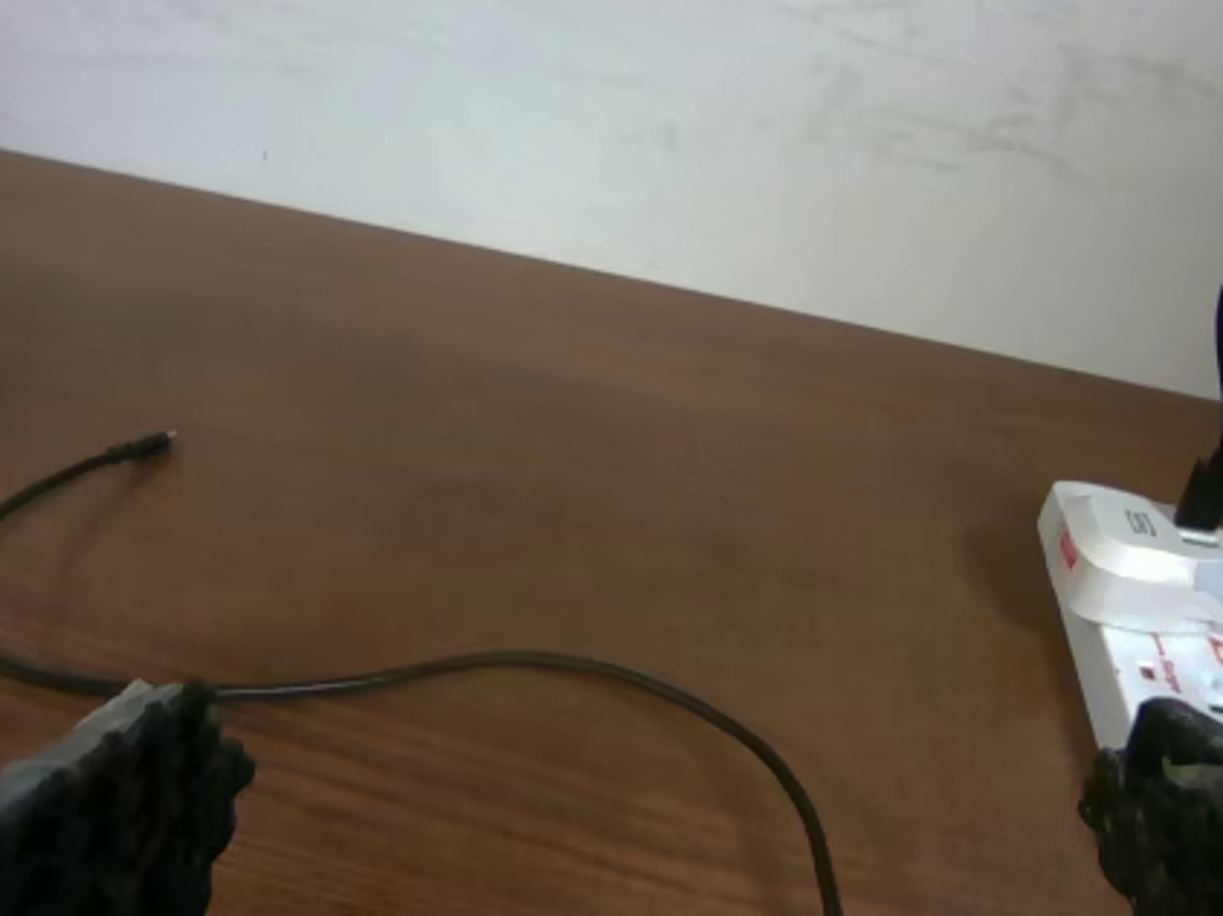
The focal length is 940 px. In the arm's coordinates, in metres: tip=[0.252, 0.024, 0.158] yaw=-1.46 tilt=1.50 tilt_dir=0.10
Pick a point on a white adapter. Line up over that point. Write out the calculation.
White adapter: at (1154, 581)
Where the gripper would land: below the image
Offset right in the image ~ 0.191 m
Offset up in the image ~ 0.200 m
Image right, in the arm's axes = (cos(yaw), sin(yaw)) = (cos(-1.46), sin(-1.46)) = (0.111, -0.994)
Image up, in the arm's axes = (-sin(yaw), cos(yaw)) = (0.994, 0.111)
Move = offset right * image right + offset up * image up = 0.191 * (0.111, -0.994) + 0.200 * (0.994, 0.111) = (0.220, -0.168) m
Target = tip + move = (0.252, 0.024) + (0.220, -0.168) = (0.472, -0.144) m
Length of the move = sqrt(0.220**2 + (-0.168)**2) = 0.277 m
Lined up to begin with (within 0.02 m)? 0.277 >= 0.02, so no
